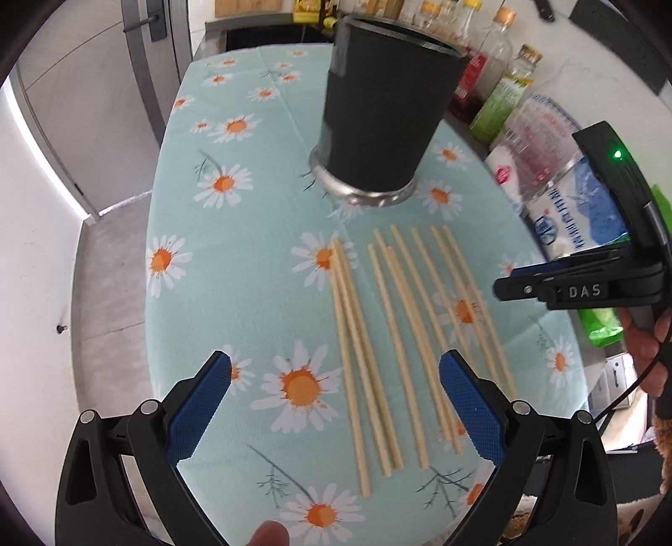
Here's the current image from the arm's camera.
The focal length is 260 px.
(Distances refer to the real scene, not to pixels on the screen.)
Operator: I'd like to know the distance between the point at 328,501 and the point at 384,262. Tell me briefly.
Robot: About 0.202m.
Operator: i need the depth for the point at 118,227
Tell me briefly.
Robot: I'd estimate 1.104m.
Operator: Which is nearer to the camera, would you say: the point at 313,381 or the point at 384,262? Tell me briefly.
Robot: I'd say the point at 313,381.
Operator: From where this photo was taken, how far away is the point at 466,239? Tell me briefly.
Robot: Around 0.250m.
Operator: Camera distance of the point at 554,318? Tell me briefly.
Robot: 0.232m.
